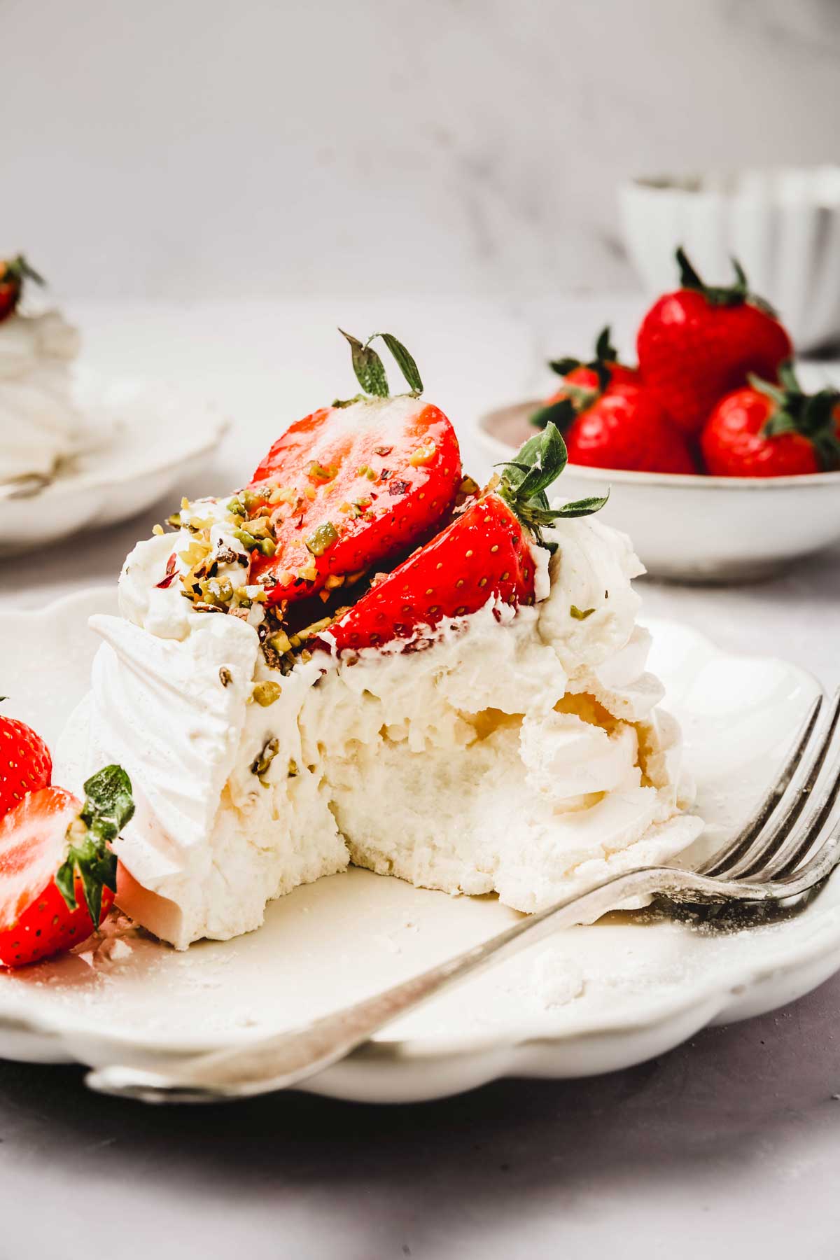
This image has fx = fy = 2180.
Range to the strawberry leaf @ x=96, y=839 (centimetres)? Roughly 29.2 centimeters.
How wide do my fingers need to spread to hold the whole strawberry @ x=707, y=346 (centimetres)? Roughly 3.2 centimeters.
